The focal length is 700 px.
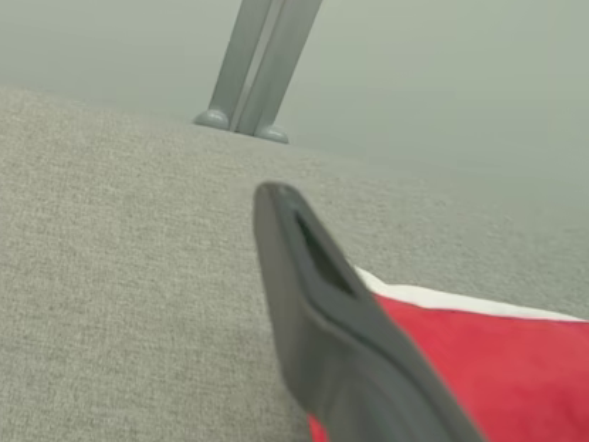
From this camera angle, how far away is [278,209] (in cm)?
9.9

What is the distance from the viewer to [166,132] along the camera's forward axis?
1.442ft

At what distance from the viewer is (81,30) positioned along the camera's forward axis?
0.713 metres

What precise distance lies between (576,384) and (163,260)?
0.165m

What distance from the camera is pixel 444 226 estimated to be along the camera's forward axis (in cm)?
45.7

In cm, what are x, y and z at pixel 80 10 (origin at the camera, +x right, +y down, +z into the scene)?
(-22.0, -22.6, 70.1)

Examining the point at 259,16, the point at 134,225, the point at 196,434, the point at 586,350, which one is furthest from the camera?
the point at 259,16

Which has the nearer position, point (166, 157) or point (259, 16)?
point (166, 157)

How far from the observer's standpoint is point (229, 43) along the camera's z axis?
0.758 metres

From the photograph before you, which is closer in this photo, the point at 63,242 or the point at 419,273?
the point at 63,242

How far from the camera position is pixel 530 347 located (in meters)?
0.286

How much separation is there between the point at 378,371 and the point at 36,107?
393mm

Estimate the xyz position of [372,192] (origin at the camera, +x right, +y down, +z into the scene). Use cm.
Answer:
(4.7, -1.9, 46.6)

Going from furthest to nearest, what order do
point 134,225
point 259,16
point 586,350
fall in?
1. point 259,16
2. point 134,225
3. point 586,350

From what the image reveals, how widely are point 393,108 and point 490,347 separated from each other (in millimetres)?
576

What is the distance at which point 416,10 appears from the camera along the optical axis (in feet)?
2.513

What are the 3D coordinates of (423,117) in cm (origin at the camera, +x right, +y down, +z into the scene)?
(14.1, -11.9, 84.2)

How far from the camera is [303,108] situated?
81.1 centimetres

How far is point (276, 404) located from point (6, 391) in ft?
0.340

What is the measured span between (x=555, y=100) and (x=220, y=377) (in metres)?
0.684

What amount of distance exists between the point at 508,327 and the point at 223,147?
0.224 m

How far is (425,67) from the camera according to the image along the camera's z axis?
2.644 feet

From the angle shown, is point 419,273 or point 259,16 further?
point 259,16
